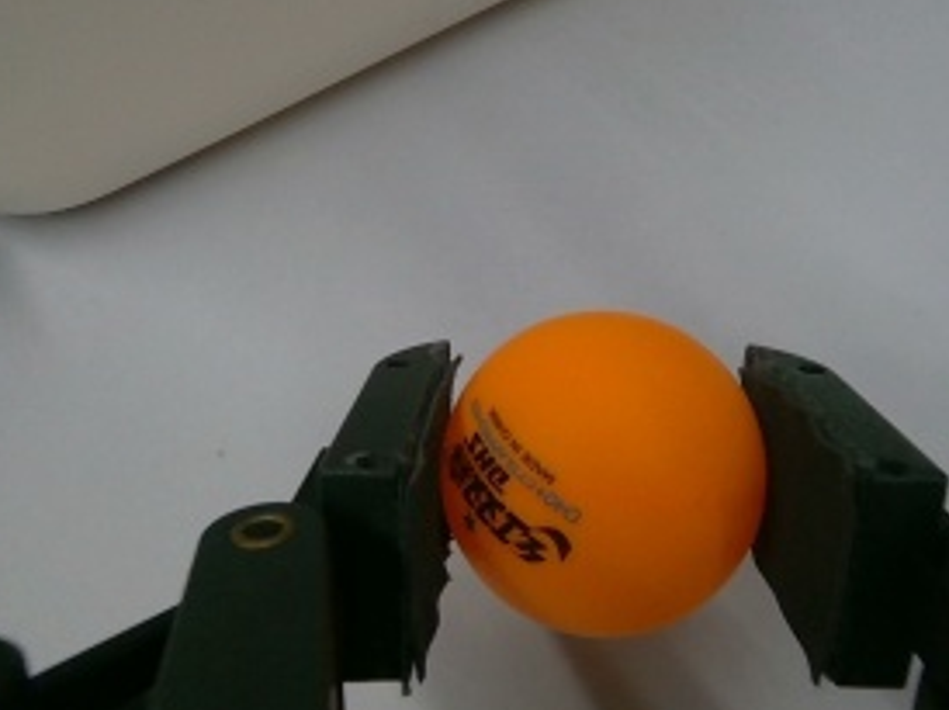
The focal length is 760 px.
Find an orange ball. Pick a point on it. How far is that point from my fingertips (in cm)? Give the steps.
Where the fingertips would meet: pixel (581, 389), depth ≈ 11.2 cm
Orange ball: pixel (607, 458), depth ≈ 6.9 cm
Forward = object depth - fingertip depth = 6.9 - 11.2 = -4.3 cm
Right of the fingertips ≈ -0.1 cm
Down from the fingertips ≈ 0.4 cm
Total distance = √(forward² + right² + down²) = √((-4.3)² + (-0.1)² + 0.4²) = 4.3 cm
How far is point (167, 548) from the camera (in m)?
0.136
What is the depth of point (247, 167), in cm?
18.3
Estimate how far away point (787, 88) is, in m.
0.188
